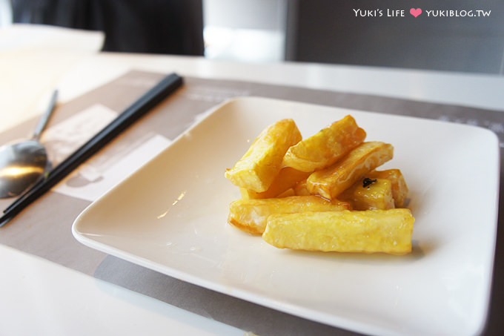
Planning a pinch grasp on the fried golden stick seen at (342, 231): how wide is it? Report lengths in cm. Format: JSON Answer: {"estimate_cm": 1.8}
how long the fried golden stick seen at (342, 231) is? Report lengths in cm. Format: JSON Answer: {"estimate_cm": 6.8}
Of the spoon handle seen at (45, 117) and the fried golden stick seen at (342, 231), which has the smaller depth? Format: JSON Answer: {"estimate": "fried golden stick"}
